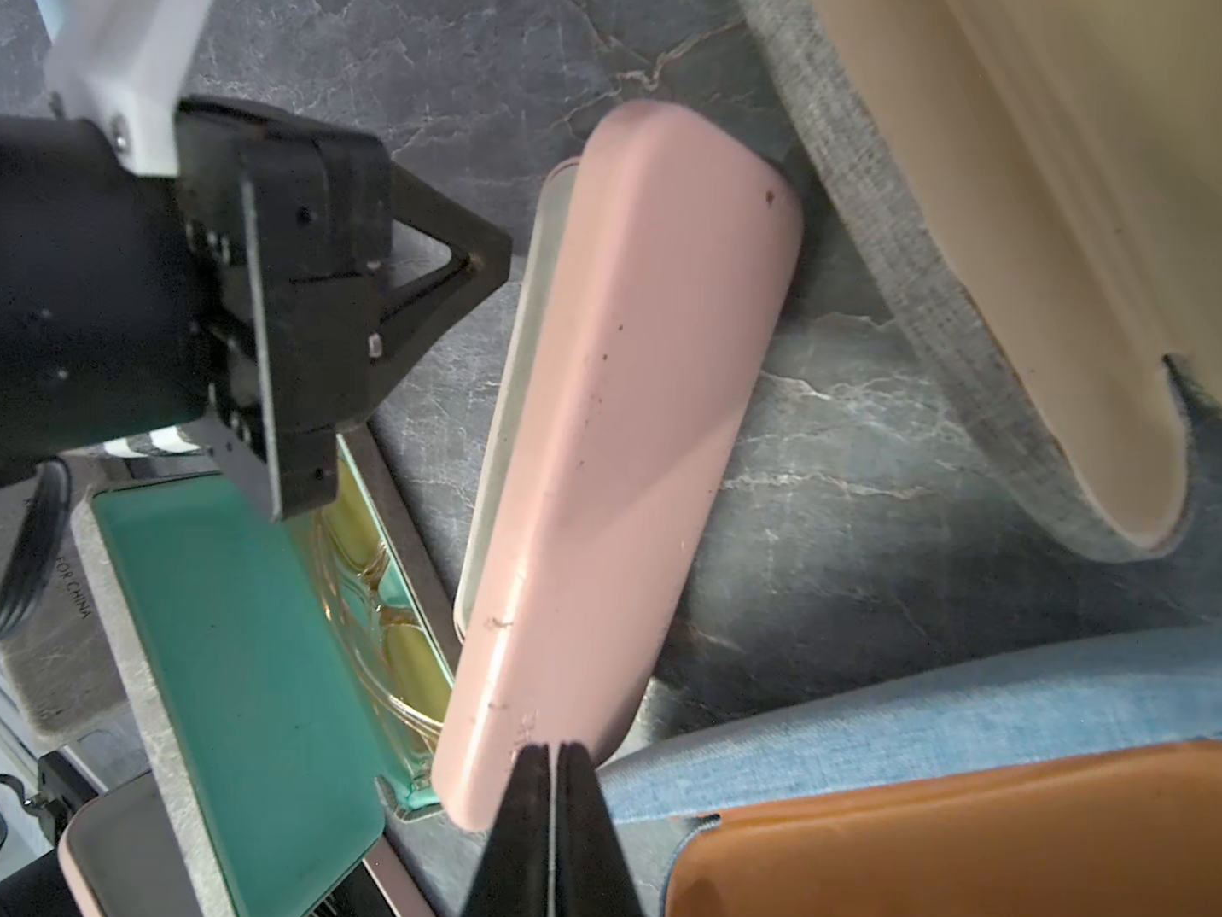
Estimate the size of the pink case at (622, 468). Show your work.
True size ≈ 14.2 cm
Edges: (554, 742), (708, 123)
Size in the image = √((708 − 554)² + (742 − 123)²) = 638 px
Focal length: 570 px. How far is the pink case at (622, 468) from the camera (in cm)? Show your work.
Depth = focal length × true size / size in the image = 570 × 14.2 / 638 = 12.7 cm
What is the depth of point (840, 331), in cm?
15.9
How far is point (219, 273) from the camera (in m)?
0.103
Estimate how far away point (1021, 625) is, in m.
0.149
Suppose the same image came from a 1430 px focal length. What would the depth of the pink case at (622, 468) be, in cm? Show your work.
Depth = focal length × true size / size in the image = 1430 × 14.2 / 638 = 31.8 cm
